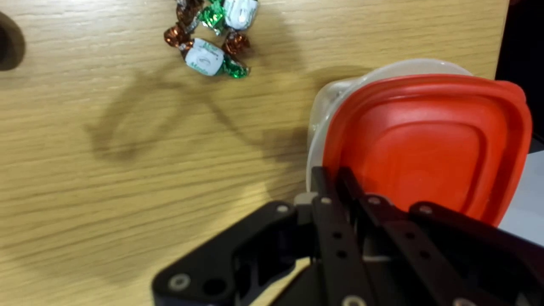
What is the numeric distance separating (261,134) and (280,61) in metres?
0.06

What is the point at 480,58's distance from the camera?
0.869 ft

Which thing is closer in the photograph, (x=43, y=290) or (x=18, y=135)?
(x=18, y=135)

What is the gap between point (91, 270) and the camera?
273mm

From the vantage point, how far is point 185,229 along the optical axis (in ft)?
0.90

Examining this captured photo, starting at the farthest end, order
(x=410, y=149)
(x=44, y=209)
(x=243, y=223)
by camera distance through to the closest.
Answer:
(x=44, y=209), (x=410, y=149), (x=243, y=223)

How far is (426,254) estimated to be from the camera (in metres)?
0.09

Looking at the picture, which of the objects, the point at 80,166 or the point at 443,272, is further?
the point at 80,166

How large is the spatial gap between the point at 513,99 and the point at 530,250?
97 millimetres

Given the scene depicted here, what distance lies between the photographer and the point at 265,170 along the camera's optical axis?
0.27 meters

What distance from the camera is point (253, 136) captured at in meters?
0.25

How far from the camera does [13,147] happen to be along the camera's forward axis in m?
0.22

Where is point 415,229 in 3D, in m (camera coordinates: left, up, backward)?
(-0.045, -0.024, -0.101)

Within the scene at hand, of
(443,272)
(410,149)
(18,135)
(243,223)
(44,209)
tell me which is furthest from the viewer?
(44,209)

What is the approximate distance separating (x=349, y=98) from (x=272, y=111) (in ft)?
0.31

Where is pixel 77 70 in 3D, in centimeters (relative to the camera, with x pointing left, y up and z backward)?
(12.8, 5.4, -20.3)

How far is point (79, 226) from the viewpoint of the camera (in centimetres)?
25.3

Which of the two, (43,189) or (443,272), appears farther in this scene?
(43,189)

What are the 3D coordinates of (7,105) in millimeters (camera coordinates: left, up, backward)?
(174, 32, -204)

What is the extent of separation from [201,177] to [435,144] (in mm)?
172

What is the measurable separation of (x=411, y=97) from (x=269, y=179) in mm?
145

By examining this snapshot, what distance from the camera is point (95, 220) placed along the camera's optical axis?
253 millimetres

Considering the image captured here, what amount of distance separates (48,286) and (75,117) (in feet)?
0.53
